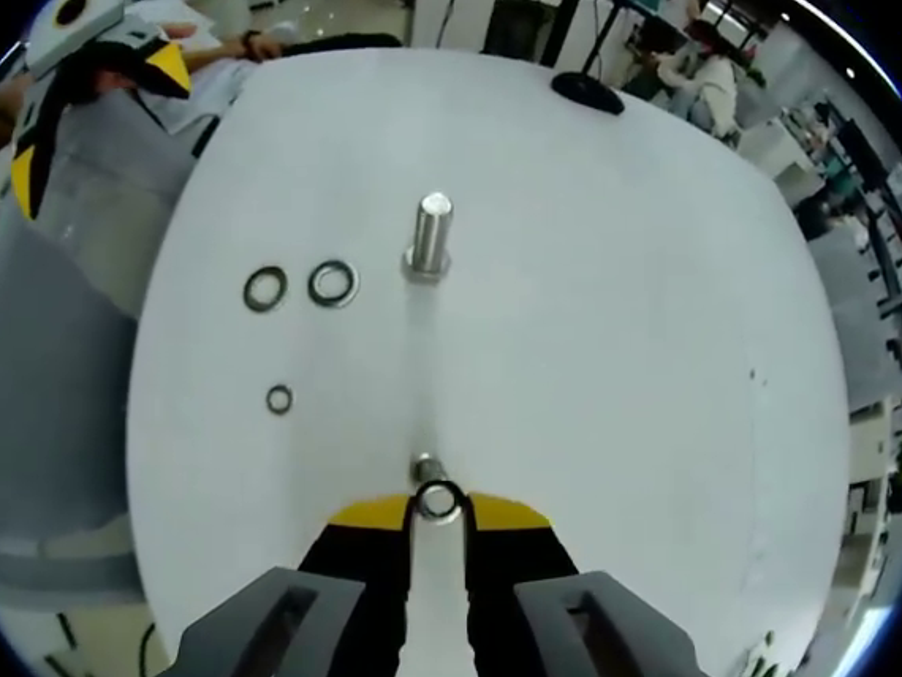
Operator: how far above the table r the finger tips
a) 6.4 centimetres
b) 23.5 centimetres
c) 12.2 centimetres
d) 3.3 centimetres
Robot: a
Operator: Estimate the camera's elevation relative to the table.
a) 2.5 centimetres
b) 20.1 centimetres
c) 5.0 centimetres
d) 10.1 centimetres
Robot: b
